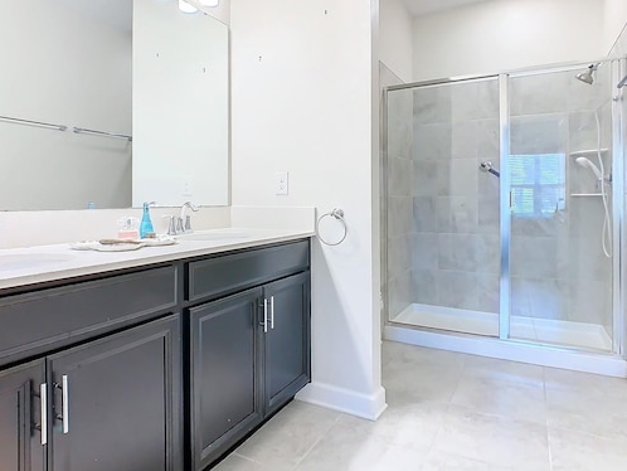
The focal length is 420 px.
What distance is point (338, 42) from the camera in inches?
78.1

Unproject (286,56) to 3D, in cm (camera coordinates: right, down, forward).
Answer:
(-14, -93, 211)

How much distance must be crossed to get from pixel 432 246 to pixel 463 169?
68 cm

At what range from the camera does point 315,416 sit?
202cm

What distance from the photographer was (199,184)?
215 centimetres

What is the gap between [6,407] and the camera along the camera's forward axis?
0.86 m

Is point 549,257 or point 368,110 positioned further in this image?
point 549,257

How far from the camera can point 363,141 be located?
77.2 inches

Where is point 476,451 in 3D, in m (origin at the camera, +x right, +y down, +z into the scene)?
(0.64, 0.84, 1.76)

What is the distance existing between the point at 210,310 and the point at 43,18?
1219mm

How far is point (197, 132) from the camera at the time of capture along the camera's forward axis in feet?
7.05

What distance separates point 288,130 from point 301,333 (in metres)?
1.01

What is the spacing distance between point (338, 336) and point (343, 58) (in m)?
1.34

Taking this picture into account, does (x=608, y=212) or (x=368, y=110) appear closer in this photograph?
(x=368, y=110)

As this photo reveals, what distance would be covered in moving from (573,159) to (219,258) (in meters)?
2.88

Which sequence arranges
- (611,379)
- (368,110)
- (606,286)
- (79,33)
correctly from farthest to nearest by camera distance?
(606,286) > (611,379) > (368,110) > (79,33)

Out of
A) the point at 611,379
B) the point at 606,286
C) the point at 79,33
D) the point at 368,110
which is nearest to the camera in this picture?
the point at 79,33

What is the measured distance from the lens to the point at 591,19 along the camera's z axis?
126 inches

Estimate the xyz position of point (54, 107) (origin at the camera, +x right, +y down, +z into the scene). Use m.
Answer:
(-0.96, -0.48, 1.48)

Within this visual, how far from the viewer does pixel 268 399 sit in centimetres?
179

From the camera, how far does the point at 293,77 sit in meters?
2.10

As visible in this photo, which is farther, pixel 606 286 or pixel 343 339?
pixel 606 286

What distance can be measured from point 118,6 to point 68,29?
26 cm
